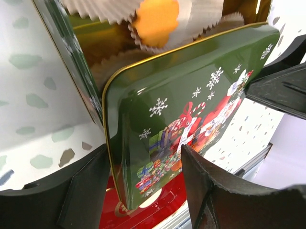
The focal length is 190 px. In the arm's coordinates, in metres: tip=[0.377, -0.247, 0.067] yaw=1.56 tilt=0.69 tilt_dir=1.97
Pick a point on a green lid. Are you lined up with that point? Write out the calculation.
Green lid: at (191, 110)
Spot straight below the gripper: (145, 147)
Offset right in the image ≈ 0.028 m
Offset up in the image ≈ 0.033 m
Image right, in the arm's axes = (cos(yaw), sin(yaw)) = (cos(1.56), sin(1.56)) = (0.011, 1.000)
Image up, in the arm's axes = (-sin(yaw), cos(yaw)) = (-1.000, 0.011)
Move = offset right × image right + offset up × image up = 0.028 × (0.011, 1.000) + 0.033 × (-1.000, 0.011) = (-0.033, 0.028) m
Target = tip + move = (0.377, -0.247) + (-0.033, 0.028) = (0.344, -0.219) m
Length of the move = √((-0.033)² + 0.028²) = 0.043 m
Lined up (within 0.02 m)? 0.043 ≥ 0.02, so no
